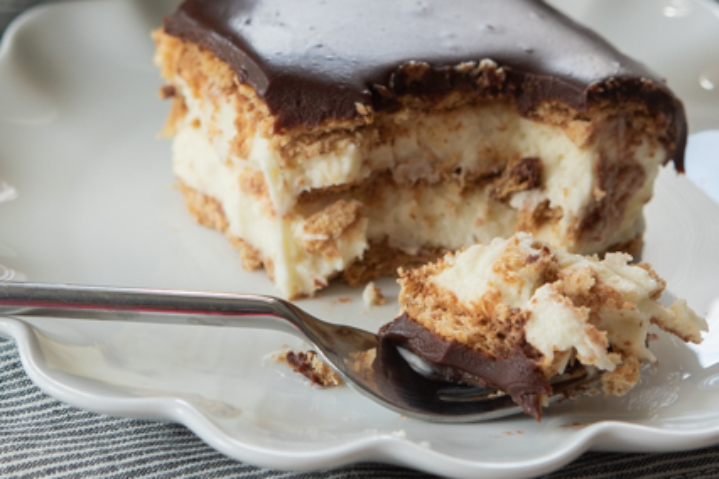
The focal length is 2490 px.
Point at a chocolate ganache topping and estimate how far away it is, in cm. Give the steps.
Pixel: (412, 37)
Endpoints: (169, 17), (675, 98)
Span in the image = sqrt((675 - 169)^2 + (98 - 17)^2) = 512 px
True span: about 9.2 cm
Distance = focal length * true span / span in the image = 2490 * 9.2 / 512 = 44.7 cm
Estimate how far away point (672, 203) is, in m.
0.463
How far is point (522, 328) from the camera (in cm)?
40.1
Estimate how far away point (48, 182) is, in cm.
46.3
